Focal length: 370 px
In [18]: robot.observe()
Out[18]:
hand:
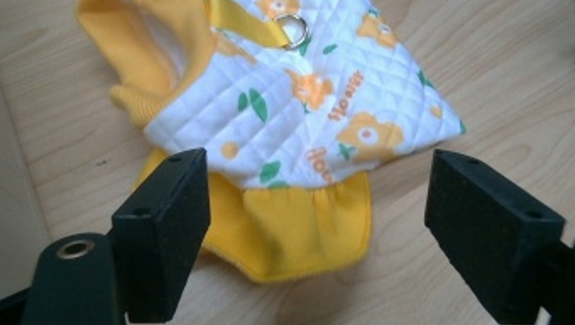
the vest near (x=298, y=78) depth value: 189 mm.
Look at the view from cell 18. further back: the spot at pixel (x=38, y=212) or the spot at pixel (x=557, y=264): The spot at pixel (x=38, y=212).
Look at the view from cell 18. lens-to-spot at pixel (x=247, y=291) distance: 149 mm.
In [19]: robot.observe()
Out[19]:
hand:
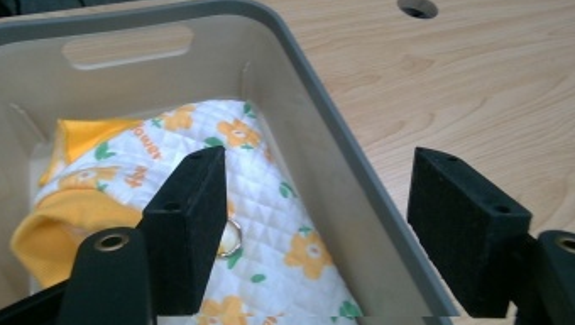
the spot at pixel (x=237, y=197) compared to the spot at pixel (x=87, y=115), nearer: The spot at pixel (x=237, y=197).
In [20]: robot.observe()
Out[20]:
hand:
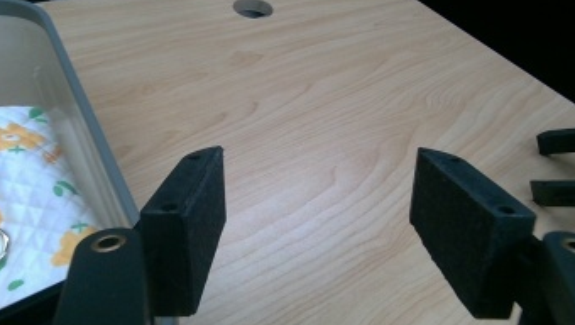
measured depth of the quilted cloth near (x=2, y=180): 209 mm.
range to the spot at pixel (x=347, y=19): 468 mm.
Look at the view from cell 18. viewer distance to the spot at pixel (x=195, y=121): 139 mm.
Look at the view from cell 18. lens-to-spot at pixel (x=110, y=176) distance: 173 mm.
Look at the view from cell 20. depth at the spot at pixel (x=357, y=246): 263 mm.
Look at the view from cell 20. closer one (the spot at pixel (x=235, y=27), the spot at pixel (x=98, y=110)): The spot at pixel (x=98, y=110).
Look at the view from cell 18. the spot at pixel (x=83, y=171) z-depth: 174 mm.
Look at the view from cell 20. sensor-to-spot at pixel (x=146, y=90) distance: 326 mm.
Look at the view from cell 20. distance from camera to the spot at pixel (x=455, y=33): 490 mm.
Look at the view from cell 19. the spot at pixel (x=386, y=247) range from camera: 174 mm.
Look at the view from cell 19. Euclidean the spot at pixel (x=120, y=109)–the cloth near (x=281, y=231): 159 mm.
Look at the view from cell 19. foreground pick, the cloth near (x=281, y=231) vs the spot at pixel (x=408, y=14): The cloth near (x=281, y=231).
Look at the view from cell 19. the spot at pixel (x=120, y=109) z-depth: 276 mm.
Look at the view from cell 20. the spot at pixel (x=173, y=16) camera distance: 406 mm.
